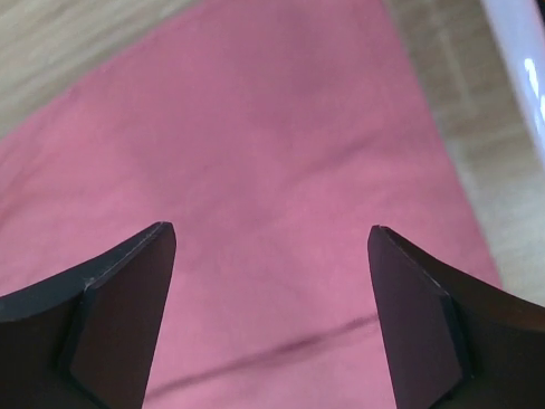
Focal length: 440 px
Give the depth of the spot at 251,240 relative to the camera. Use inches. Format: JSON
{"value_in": 11.9}
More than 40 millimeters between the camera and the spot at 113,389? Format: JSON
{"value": true}
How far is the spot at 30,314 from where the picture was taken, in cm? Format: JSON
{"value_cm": 7.2}
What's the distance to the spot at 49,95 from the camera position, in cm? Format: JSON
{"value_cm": 30.9}
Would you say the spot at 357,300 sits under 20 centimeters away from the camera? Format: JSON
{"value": false}
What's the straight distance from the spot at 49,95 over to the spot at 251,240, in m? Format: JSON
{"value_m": 0.178}
